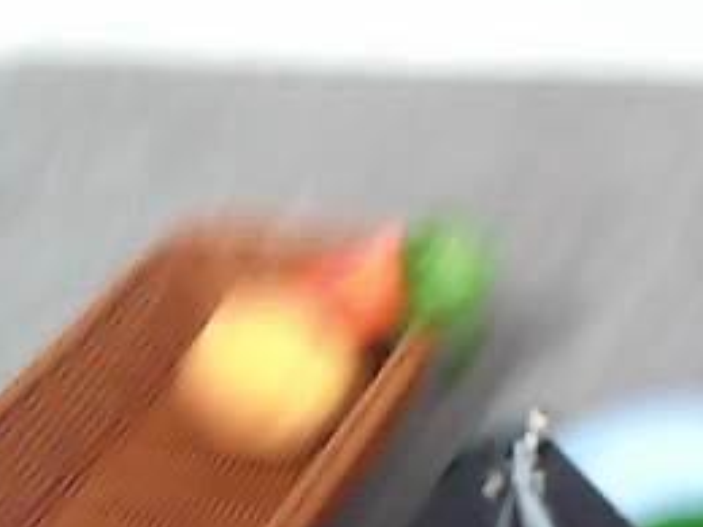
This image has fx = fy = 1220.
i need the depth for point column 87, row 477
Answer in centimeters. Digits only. 62.3
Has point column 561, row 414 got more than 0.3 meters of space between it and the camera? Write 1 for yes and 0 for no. 1
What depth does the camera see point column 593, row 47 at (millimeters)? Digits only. 830
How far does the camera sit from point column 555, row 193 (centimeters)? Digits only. 72.7
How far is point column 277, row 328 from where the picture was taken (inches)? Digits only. 22.5
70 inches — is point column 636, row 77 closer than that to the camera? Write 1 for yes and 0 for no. 1
